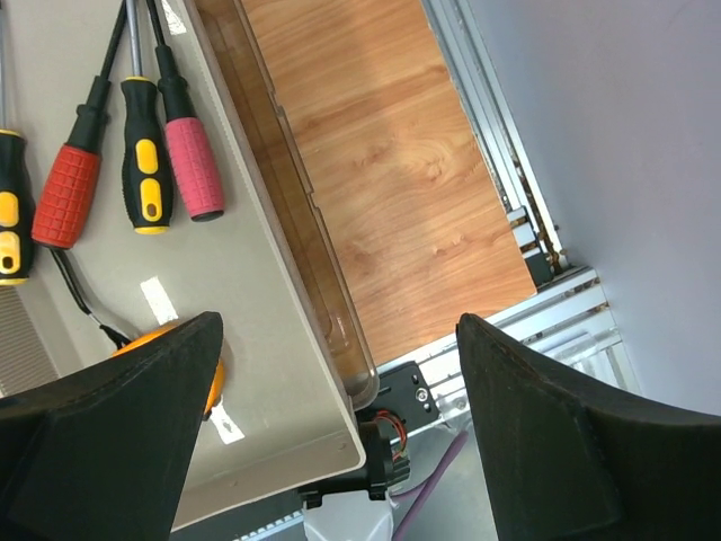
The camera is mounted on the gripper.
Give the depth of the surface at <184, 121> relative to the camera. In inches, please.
The camera is 9.2 in from the surface at <184, 121>.

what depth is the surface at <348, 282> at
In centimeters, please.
Close to 46.0 cm.

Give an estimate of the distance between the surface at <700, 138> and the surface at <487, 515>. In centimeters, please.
Estimated: 44.0 cm.

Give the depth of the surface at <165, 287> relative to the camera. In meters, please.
About 0.257 m from the camera.

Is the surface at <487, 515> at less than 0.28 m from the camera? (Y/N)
N

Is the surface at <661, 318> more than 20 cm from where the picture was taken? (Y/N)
Y

